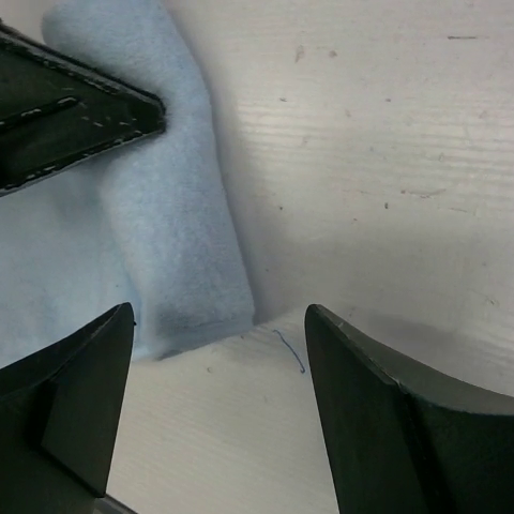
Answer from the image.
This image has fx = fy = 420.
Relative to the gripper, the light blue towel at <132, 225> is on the left.
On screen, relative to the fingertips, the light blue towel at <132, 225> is higher.
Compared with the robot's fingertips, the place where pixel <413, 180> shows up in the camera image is higher.
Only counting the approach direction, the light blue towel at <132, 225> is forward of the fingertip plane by 5cm.
